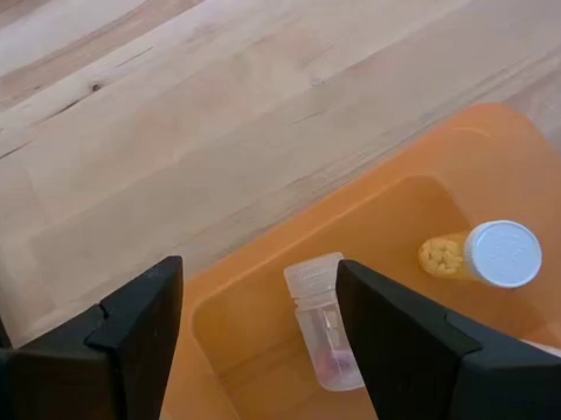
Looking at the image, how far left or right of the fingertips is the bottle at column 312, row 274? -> About 3.1 centimeters to the right.
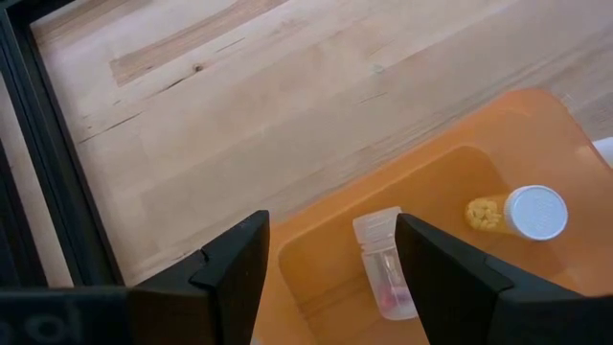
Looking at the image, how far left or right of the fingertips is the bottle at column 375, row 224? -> About 3.1 centimeters to the right.
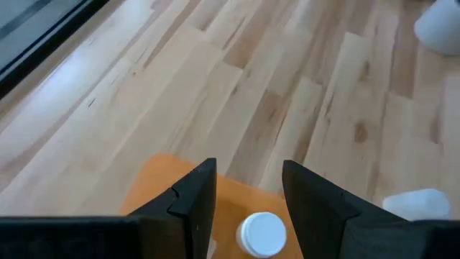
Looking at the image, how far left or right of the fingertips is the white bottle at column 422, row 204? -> About 18.9 centimeters to the right.
